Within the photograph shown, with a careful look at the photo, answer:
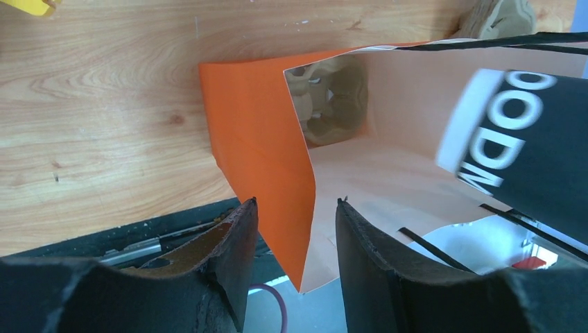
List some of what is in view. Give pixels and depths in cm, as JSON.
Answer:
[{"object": "cup", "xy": [528, 132], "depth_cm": 14.9}]

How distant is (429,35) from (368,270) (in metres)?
0.481

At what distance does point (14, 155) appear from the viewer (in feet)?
0.978

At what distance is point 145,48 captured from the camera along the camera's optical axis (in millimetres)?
316

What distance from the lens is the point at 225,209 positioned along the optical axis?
16.66 inches

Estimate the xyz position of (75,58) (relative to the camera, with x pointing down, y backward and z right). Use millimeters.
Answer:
(-110, -295, -222)

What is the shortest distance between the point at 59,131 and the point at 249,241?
1.005 feet

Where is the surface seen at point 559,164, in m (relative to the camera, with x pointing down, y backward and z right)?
(-0.003, -0.139, 0.122)

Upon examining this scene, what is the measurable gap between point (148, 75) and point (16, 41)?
0.109 meters

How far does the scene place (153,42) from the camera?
31.7 centimetres

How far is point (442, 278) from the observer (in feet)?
0.198

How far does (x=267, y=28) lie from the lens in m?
0.360

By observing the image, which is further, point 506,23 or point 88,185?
point 506,23

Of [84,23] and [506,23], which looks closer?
[84,23]

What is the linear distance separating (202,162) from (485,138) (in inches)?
12.18

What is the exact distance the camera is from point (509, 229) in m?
0.725

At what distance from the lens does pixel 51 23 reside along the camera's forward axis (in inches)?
11.02

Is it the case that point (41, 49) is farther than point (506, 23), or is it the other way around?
point (506, 23)
